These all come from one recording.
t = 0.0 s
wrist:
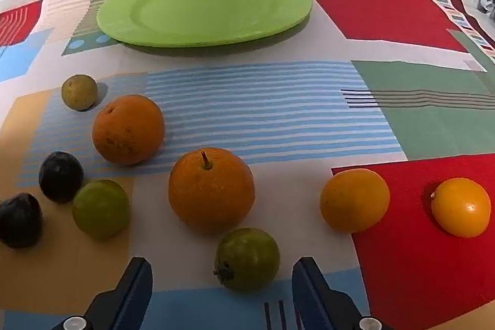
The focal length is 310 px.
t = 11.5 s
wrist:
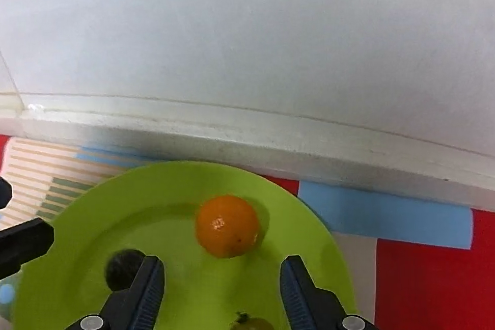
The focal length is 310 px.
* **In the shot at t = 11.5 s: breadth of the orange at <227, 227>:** 4.0 cm
